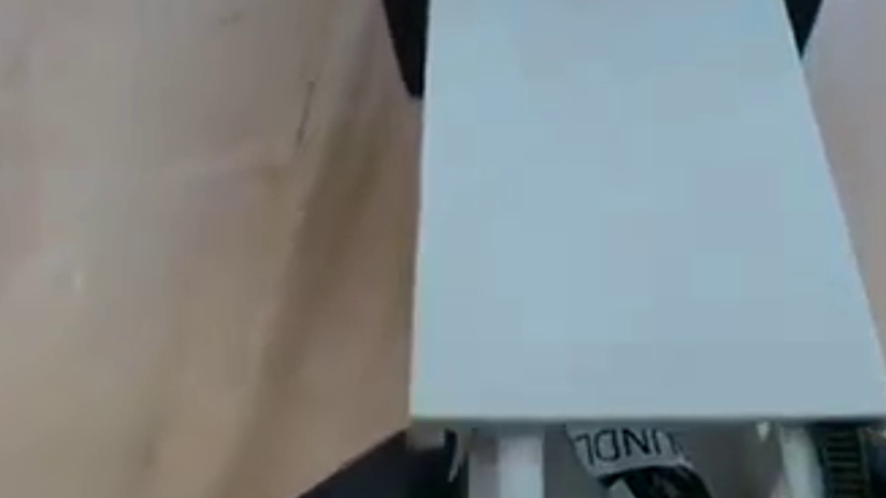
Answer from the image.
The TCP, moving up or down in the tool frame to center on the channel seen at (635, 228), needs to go 31 millimetres up.
